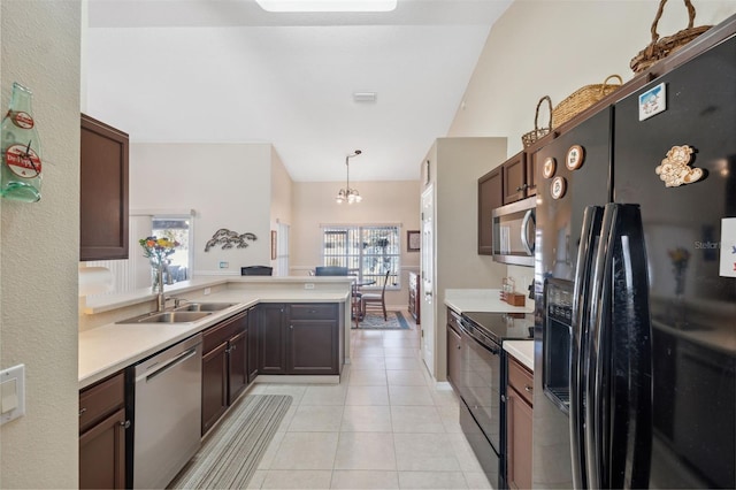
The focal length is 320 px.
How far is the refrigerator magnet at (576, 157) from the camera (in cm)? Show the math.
Endpoints: (574, 144), (574, 170)
Physical size ≈ 7.6 cm
Size in pixels = 170 - 144 = 26 px
Distance = focal length * physical size / size in pixels = 320 * 7.6 / 26 = 93.5 cm
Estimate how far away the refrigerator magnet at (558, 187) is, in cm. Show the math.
Endpoints: (557, 176), (557, 199)
Physical size ≈ 7.5 cm
Size in pixels = 199 - 176 = 23 px
Distance = focal length * physical size / size in pixels = 320 * 7.5 / 23 = 104.3 cm
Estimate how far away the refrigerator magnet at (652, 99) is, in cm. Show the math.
Endpoints: (664, 83), (639, 121)
Physical size ≈ 10.0 cm
Size in pixels = sqrt((664 - 639)^2 + (121 - 83)^2) = 45 px
Distance = focal length * physical size / size in pixels = 320 * 10.0 / 45 = 71.1 cm
